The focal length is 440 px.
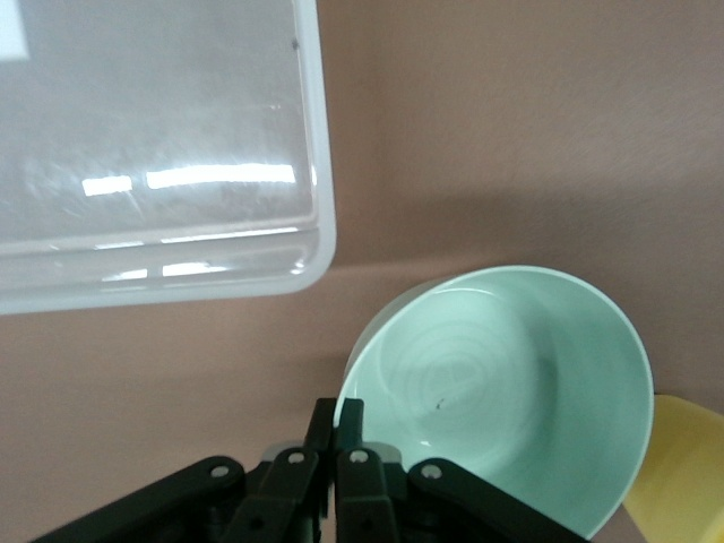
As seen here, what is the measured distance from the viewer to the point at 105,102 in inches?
8.04

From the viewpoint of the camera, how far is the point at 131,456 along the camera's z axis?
233mm

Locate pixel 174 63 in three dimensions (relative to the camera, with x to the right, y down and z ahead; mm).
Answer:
(-88, -98, 201)

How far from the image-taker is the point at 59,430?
0.231 meters

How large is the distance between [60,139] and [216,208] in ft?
0.263

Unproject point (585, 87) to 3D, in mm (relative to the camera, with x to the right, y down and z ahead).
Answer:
(102, -88, 202)

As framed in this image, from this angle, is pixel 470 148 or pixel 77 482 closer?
pixel 470 148

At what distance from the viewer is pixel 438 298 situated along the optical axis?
0.634 ft

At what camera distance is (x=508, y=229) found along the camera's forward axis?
0.213 m

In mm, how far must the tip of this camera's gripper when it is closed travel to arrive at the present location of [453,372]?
63

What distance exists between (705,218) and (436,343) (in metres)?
0.147

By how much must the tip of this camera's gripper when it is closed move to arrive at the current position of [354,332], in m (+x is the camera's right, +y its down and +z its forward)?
(0.005, -0.034, 0.057)

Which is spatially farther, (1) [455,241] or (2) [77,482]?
(2) [77,482]

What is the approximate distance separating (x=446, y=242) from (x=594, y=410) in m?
0.096

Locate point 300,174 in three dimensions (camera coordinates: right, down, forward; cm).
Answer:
(-3.1, -4.8, 20.9)

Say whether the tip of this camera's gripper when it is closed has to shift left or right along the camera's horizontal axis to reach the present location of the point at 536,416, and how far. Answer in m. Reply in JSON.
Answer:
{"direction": "right", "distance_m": 0.085}

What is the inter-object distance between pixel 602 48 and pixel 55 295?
0.944 ft

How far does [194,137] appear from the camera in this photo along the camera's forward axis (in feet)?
0.678

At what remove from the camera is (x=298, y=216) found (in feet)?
0.696

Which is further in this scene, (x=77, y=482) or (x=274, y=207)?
(x=77, y=482)

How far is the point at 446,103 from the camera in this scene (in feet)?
0.668

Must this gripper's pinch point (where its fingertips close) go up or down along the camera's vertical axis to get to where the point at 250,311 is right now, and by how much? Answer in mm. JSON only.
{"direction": "up", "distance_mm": 45}

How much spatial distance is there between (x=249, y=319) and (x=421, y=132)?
0.124 metres

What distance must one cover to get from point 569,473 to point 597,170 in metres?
0.137

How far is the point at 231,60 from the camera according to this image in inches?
7.90
